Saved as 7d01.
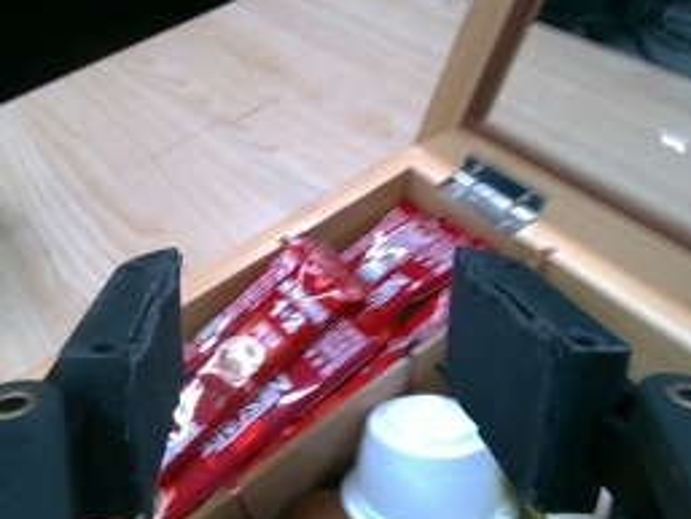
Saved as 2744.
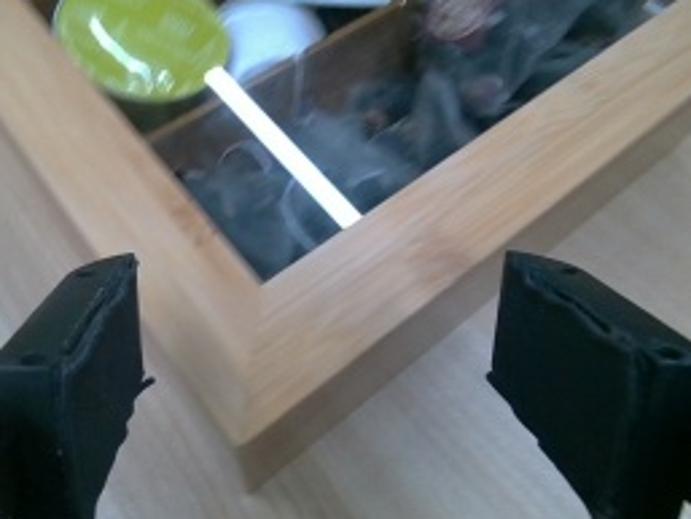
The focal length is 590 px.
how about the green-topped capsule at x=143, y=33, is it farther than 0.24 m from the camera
no

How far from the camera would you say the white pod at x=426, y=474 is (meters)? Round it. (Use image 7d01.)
0.17 m

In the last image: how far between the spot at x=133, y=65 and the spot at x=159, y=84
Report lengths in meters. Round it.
0.01 m

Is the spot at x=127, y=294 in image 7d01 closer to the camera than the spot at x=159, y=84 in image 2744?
yes

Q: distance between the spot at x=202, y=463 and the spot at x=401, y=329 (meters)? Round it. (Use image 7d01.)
0.09 m

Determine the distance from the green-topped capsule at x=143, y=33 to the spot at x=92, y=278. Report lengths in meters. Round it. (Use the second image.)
0.12 m

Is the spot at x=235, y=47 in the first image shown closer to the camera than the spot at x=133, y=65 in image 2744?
no

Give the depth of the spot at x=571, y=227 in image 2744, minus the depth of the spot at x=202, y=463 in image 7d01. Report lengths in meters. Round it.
0.03 m

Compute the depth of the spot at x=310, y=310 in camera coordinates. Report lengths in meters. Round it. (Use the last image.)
0.12 m

